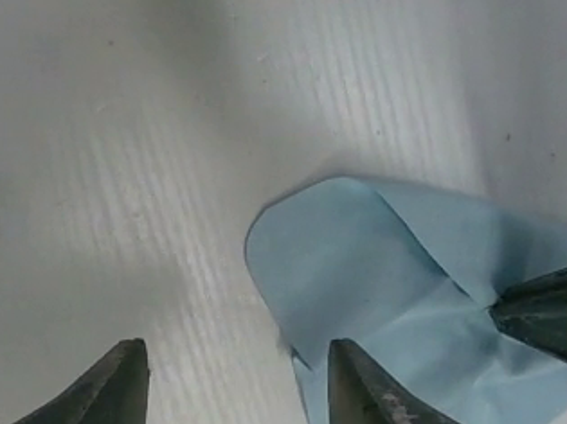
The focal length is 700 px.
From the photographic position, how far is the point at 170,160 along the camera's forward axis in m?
0.182

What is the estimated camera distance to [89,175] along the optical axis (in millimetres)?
173

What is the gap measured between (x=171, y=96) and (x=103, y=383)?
9.1 cm

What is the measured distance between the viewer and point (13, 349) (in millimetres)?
167

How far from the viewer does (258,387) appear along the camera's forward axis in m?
0.198

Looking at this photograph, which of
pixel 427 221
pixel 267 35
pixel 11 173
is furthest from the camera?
pixel 427 221

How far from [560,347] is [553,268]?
0.038 metres

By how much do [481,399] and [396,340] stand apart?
43 mm

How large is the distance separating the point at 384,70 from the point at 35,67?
9.9 centimetres

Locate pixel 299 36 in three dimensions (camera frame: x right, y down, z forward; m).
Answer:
(0.004, -0.048, 0.197)

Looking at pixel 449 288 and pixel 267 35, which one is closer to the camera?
pixel 267 35

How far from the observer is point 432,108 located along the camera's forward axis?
0.218 meters

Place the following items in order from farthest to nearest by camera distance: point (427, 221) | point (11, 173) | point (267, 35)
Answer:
point (427, 221) → point (267, 35) → point (11, 173)

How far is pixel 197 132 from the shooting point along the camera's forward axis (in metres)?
0.185

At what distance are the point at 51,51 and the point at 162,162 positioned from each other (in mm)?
38

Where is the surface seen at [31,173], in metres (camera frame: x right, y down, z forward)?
(-0.061, -0.009, 0.167)

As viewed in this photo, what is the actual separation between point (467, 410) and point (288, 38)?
0.439 feet

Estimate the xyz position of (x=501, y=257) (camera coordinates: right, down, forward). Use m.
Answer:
(0.071, 0.015, 0.235)

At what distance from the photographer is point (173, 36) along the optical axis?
181 mm

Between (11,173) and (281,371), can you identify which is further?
(281,371)

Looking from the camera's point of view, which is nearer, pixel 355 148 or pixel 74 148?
pixel 74 148

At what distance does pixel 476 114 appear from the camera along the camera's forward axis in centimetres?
22.6

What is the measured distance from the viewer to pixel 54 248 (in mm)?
170
